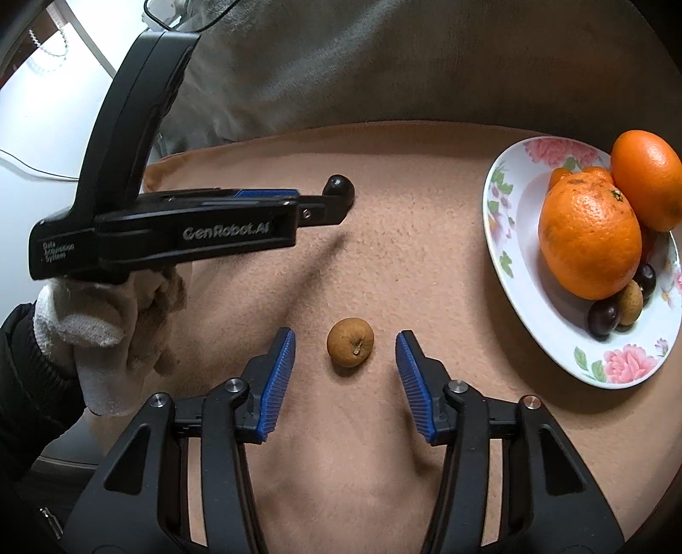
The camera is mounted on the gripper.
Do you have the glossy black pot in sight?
No.

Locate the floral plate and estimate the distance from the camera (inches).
[512, 264], 4.6 inches

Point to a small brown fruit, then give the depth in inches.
[350, 348], 5.2 inches

